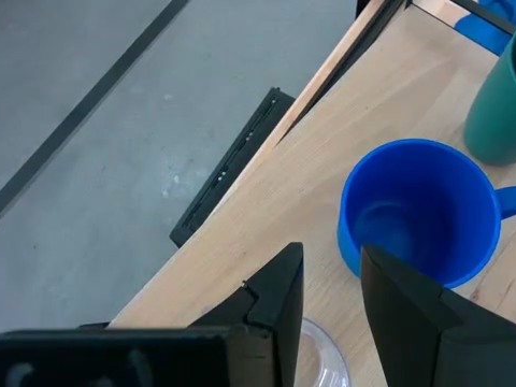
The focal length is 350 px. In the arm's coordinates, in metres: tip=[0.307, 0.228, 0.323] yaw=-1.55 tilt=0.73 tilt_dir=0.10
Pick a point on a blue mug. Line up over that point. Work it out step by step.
Blue mug: at (425, 209)
Spot straight below the gripper: (331, 306)
Gap right in the picture ~ 0.071 m
Gap up in the picture ~ 0.063 m
Picture right, in the arm's axes = (cos(yaw), sin(yaw)) = (cos(-1.55), sin(-1.55)) = (0.021, -1.000)
Picture up, in the arm's axes = (-sin(yaw), cos(yaw)) = (1.000, 0.021)
Move = gap right * picture right + gap up * picture up = 0.071 * (0.021, -1.000) + 0.063 * (1.000, 0.021) = (0.064, -0.070) m
Goal = tip + move = (0.307, 0.228) + (0.064, -0.070) = (0.371, 0.158) m
Distance to move = sqrt(0.064**2 + (-0.070)**2) = 0.095 m
Lined up before the move (within 0.02 m)? 0.095 >= 0.02, so no
